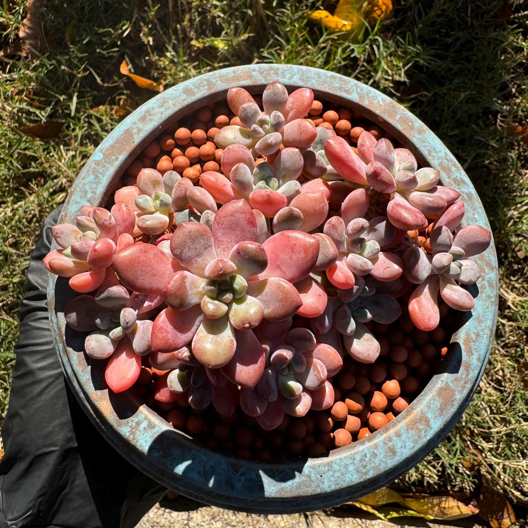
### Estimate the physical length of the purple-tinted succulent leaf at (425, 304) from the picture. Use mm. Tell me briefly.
About 21 millimeters, I think.

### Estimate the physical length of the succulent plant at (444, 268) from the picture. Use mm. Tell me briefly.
About 48 millimeters, I think.

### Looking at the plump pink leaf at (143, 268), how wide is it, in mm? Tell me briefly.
Around 20 millimeters across.

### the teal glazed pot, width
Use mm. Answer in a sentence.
It's about 174 millimeters across.

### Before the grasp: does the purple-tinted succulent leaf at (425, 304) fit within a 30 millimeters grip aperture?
yes

